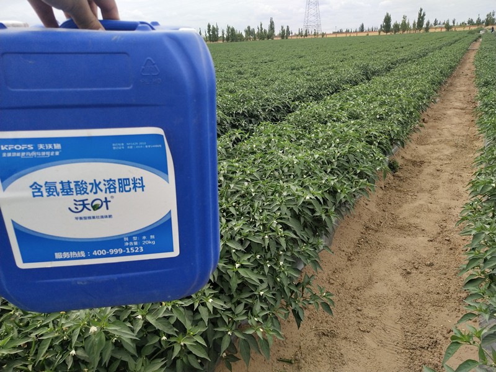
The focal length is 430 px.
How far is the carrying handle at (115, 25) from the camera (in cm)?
56.0
